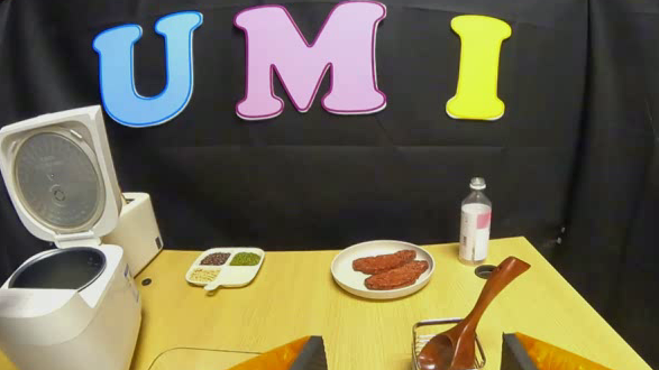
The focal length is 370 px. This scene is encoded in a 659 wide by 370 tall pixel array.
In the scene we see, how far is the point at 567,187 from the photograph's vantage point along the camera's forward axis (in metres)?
0.91

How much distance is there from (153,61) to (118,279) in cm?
59.7

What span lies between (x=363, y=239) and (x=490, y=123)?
478 mm

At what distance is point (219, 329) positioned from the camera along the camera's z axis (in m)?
0.54

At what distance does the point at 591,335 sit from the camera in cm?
38.8

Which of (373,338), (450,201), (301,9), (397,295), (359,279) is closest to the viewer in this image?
(373,338)

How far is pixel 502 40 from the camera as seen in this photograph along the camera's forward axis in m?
0.78

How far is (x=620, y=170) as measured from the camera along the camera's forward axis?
2.375 feet

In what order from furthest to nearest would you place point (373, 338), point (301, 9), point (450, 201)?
point (450, 201), point (301, 9), point (373, 338)

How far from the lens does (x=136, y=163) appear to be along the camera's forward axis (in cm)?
83.7

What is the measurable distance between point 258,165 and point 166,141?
0.826ft

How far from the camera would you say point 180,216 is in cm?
89.9

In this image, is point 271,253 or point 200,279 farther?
point 271,253

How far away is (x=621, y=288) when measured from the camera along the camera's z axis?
0.69 metres

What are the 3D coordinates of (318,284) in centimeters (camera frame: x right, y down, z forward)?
(-2.8, 21.6, 67.2)

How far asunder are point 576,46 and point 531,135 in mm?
350

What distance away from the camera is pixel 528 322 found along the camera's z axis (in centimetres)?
46.2

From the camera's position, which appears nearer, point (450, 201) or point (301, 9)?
point (301, 9)

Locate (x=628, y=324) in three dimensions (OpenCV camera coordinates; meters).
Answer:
(0.765, 0.442, 0.642)

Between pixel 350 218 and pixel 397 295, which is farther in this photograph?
pixel 350 218

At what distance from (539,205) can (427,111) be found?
1.559 ft

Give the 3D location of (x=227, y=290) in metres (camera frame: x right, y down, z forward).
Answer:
(-0.210, 0.232, 0.665)

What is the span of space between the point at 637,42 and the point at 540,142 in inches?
17.59
